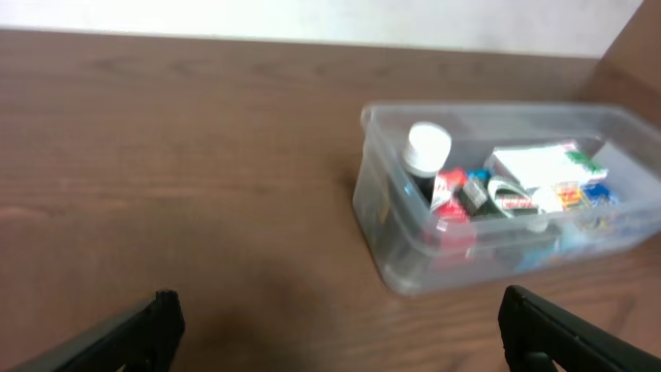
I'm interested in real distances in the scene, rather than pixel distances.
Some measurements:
what is distance between the spot at <219, 125> and the spot at <62, 107>
163 millimeters.
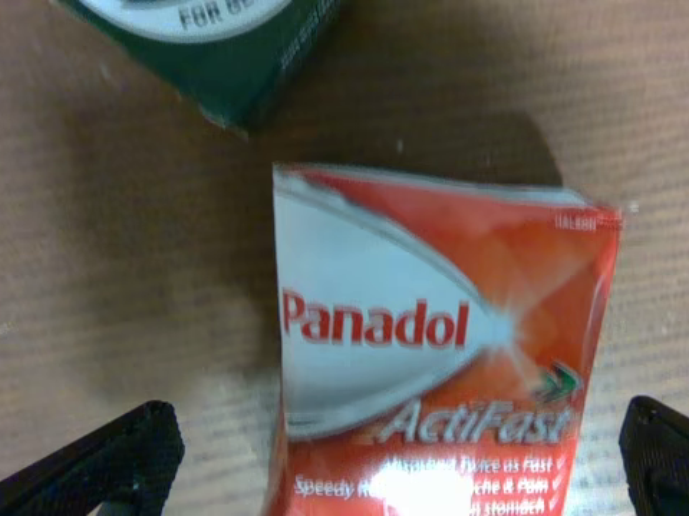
what is distance between the spot at <398, 224> and the spot at <336, 440>
44 millimeters.
